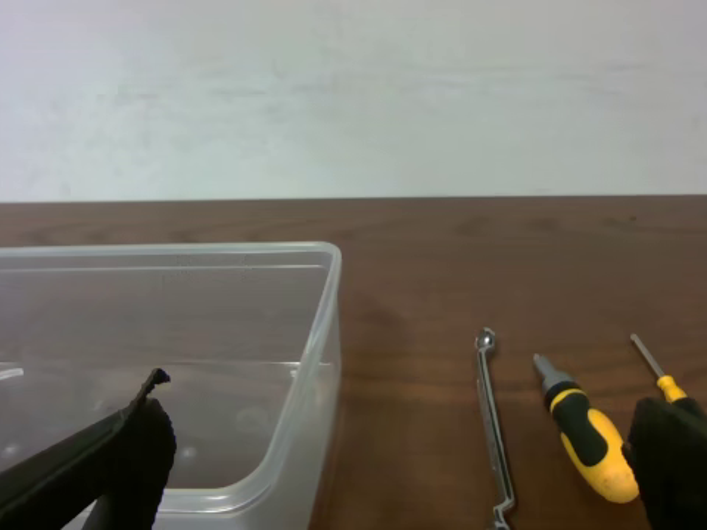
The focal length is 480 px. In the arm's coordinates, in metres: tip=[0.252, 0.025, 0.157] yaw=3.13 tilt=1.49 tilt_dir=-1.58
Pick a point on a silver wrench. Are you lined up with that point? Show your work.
Silver wrench: at (486, 336)
Where the gripper would land if it went straight down: below the image
Error right in the image ≈ 0.056 m
Error up in the image ≈ 0.233 m
Image right, in the arm's axes = (cos(yaw), sin(yaw)) = (cos(3.13), sin(3.13)) = (-1.000, 0.012)
Image up, in the arm's axes = (-sin(yaw), cos(yaw)) = (-0.012, -1.000)
Move = error right × image right + error up × image up = 0.056 × (-1.000, 0.012) + 0.233 × (-0.012, -1.000) = (-0.059, -0.232) m
Target = tip + move = (0.252, 0.025) + (-0.059, -0.232) = (0.193, -0.207) m
Distance to move = √((-0.059)² + (-0.232)²) = 0.239 m
Lined up (within 0.02 m)? 0.239 ≥ 0.02, so no
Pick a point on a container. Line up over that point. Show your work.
Container: at (81, 315)
Where the gripper would land if it went straight down: below the image
Error right in the image ≈ -0.241 m
Error up in the image ≈ 0.217 m
Image right, in the arm's axes = (cos(yaw), sin(yaw)) = (cos(3.13), sin(3.13)) = (-1.000, 0.012)
Image up, in the arm's axes = (-sin(yaw), cos(yaw)) = (-0.012, -1.000)
Move = error right × image right + error up × image up = -0.241 × (-1.000, 0.012) + 0.217 × (-0.012, -1.000) = (0.238, -0.220) m
Target = tip + move = (0.252, 0.025) + (0.238, -0.220) = (0.490, -0.195) m
Distance to move = √(0.238² + (-0.220)²) = 0.324 m
Lined up already (within 0.02 m)? 0.324 ≥ 0.02, so no
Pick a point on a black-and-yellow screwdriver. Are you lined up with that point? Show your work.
Black-and-yellow screwdriver: at (592, 440)
Where the gripper would land if it went straight down: below the image
Error right in the image ≈ 0.093 m
Error up in the image ≈ 0.109 m
Image right, in the arm's axes = (cos(yaw), sin(yaw)) = (cos(3.13), sin(3.13)) = (-1.000, 0.012)
Image up, in the arm's axes = (-sin(yaw), cos(yaw)) = (-0.012, -1.000)
Move = error right × image right + error up × image up = 0.093 × (-1.000, 0.012) + 0.109 × (-0.012, -1.000) = (-0.094, -0.108) m
Target = tip + move = (0.252, 0.025) + (-0.094, -0.108) = (0.158, -0.083) m
Distance to move = √((-0.094)² + (-0.108)²) = 0.143 m
Lined up (within 0.02 m)? 0.143 ≥ 0.02, so no
